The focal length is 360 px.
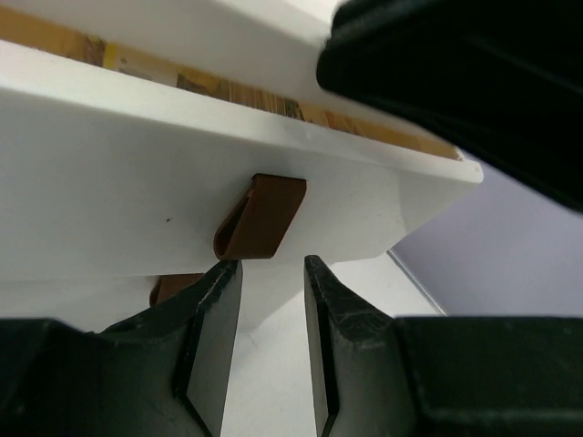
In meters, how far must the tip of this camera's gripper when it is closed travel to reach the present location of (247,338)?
0.19

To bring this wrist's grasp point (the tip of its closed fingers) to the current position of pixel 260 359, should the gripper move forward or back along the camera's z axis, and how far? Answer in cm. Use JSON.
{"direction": "forward", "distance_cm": 15.9}

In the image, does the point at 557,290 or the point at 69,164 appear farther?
the point at 557,290

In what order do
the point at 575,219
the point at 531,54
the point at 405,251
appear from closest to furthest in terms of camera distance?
the point at 531,54, the point at 575,219, the point at 405,251

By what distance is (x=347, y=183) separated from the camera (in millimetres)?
128

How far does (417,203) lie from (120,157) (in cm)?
12.8

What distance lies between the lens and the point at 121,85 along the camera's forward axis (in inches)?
2.99

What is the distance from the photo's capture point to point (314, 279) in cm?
11.7

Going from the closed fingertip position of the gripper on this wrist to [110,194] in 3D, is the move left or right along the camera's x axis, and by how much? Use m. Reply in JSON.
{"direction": "left", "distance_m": 0.040}

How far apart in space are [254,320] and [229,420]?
7.5 cm

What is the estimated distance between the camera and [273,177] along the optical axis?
0.348 feet

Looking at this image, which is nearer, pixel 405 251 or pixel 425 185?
pixel 425 185

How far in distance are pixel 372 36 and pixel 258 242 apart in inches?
2.86

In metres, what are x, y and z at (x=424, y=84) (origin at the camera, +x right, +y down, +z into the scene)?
(0.035, -0.035, 0.089)

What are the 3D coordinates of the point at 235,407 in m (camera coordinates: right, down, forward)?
(-0.038, 0.143, 0.274)

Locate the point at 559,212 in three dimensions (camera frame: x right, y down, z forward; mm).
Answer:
(336, -11, 431)

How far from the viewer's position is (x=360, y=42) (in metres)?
0.09

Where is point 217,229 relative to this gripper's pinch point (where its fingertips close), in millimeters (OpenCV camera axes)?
(-18, -14, -25)

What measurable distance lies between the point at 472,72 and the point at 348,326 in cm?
6.5

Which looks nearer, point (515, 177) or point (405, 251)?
point (515, 177)

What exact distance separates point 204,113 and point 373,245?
13.5cm

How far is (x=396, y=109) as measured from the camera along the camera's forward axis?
9.7cm

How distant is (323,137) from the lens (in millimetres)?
110

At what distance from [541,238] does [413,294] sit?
17.4 cm

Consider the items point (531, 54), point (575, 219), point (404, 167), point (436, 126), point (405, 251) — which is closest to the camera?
point (531, 54)

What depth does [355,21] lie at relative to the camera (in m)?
0.10

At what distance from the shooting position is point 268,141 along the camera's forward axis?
0.314 feet
